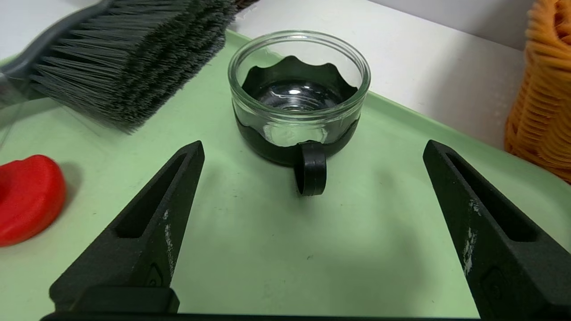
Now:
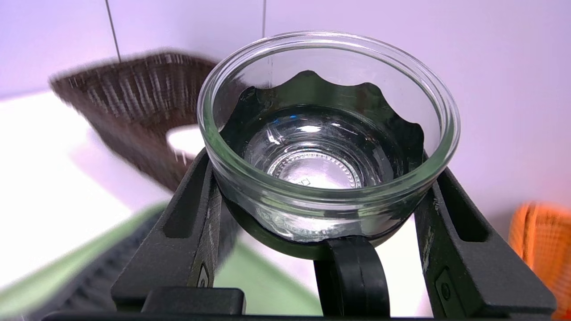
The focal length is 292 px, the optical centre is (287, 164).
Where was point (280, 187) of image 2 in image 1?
moved
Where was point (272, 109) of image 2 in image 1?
moved
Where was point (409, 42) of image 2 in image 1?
out of view
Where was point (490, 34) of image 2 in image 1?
out of view
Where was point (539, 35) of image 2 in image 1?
out of view
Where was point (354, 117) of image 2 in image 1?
moved
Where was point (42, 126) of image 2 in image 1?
out of view
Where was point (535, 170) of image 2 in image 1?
out of view
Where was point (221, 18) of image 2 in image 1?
out of view
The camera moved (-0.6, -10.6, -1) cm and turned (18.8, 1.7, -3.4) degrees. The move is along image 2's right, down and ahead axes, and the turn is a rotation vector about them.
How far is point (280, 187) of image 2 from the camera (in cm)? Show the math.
In image 1: it moved, so can't triangulate
Estimated depth ≈ 7.8 cm
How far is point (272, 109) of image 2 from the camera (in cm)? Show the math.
In image 1: it moved, so can't triangulate
Estimated depth ≈ 14.0 cm
